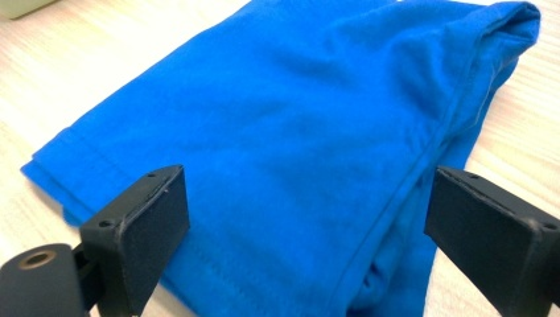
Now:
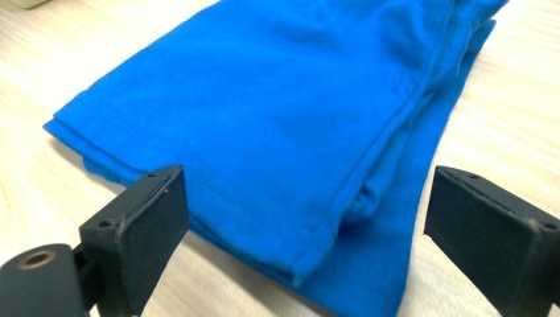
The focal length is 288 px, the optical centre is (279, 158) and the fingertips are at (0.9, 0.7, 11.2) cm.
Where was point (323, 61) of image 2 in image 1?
[330, 102]
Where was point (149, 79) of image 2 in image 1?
[138, 117]
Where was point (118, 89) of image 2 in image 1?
[104, 127]
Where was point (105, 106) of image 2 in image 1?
[88, 148]
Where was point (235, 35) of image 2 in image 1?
[235, 64]
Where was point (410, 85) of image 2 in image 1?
[425, 136]
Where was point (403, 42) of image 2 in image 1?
[419, 85]
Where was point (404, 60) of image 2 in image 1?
[420, 105]
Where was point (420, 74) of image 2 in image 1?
[437, 124]
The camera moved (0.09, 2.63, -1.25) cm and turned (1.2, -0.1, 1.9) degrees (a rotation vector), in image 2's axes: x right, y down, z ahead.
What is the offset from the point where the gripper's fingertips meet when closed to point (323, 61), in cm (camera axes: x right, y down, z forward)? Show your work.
In image 1: (330, 102)
Lens distortion: small
With the camera's turn undone = (330, 102) rotated by (-1.2, 0.1, -1.9) degrees = (329, 107)
Disparity in y = 107 - 61 = 46 px
Pixels from centre = 107 - 158 = -51 px
Depth = (focal length · move down - pixels from centre · move ahead) / disparity = (288 · 2.63 - (-51) · (-1.25)) / 46 = (757.44 - 63.75) / 46 = 693.69 / 46 = 15.1 cm
Right of the camera = (x - centre x) · depth / focal length = (323 - 279) · 15.1 / 288 = 2.3 cm
Down from the camera = (y - centre y) · depth / focal length = (61 - 158) · 15.1 / 288 = -5.1 cm
Offset = (right, down, depth) - fingertips = (2.3, -5.1, 15.1) - (0.9, 0.7, 11.2) = (1.4, -5.8, 3.9) cm
Would the fingertips close on that exact spot? no
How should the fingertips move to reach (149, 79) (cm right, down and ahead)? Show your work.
In image 1: (138, 117)
Lens distortion: small
With the camera's turn undone = (138, 117) rotated by (-1.2, 0.1, -1.9) degrees = (138, 128)
Disparity in y = 128 - 79 = 49 px
Pixels from centre = 128 - 158 = -30 px
Depth = (focal length · move down - pixels from centre · move ahead) / disparity = (288 · 2.63 - (-30) · (-1.25)) / 49 = (757.44 - 37.5) / 49 = 719.94 / 49 = 14.7 cm
Right of the camera = (x - centre x) · depth / focal length = (149 - 279) · 14.7 / 288 = -6.6 cm
Down from the camera = (y - centre y) · depth / focal length = (79 - 158) · 14.7 / 288 = -4.0 cm
Offset = (right, down, depth) - fingertips = (-6.6, -4.0, 14.7) - (0.9, 0.7, 11.2) = (-7.5, -4.7, 3.5) cm
Would the fingertips close on that exact spot? no
